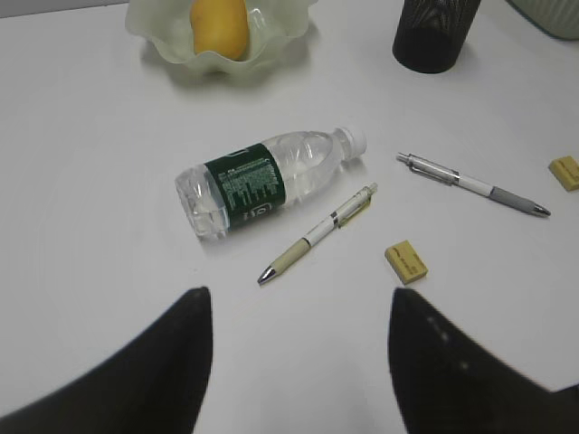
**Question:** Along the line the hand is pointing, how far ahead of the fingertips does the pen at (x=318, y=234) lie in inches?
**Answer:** That'd be 10.0 inches.

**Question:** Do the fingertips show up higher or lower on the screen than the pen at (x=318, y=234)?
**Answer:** The fingertips are lower in the picture.

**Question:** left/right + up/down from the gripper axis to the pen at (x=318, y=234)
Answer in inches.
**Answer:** To center the pen at (x=318, y=234) on the tool axis, the gripper moves 0.8 inches to the right and 3.6 inches down.

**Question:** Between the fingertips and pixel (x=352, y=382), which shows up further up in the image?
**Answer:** The fingertips are further up in the image.

